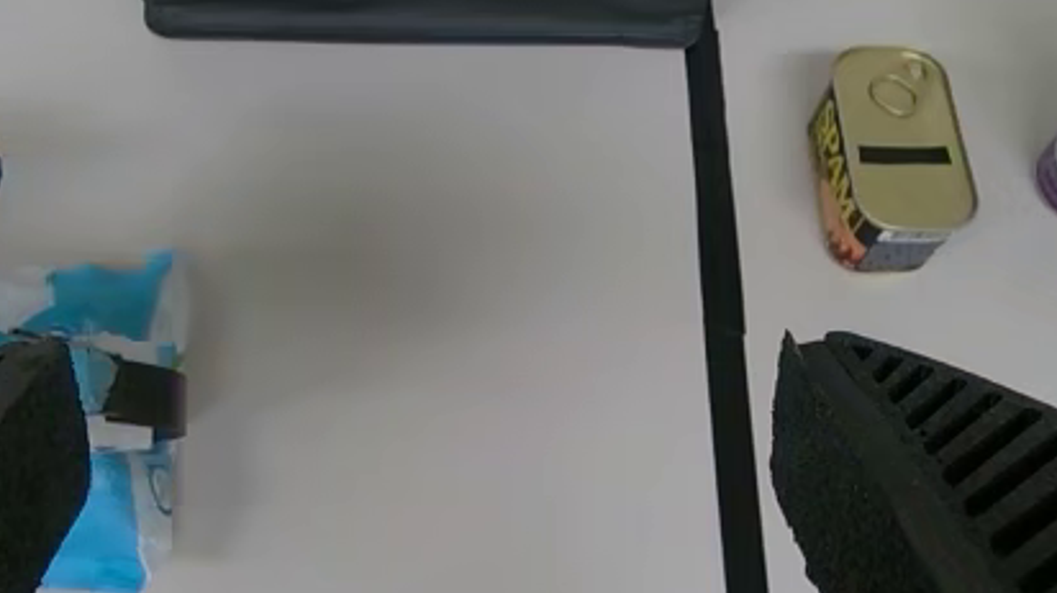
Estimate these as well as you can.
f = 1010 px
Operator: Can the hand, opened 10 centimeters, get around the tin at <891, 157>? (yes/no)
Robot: yes
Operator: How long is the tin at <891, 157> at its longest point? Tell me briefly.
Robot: About 10.9 centimeters.
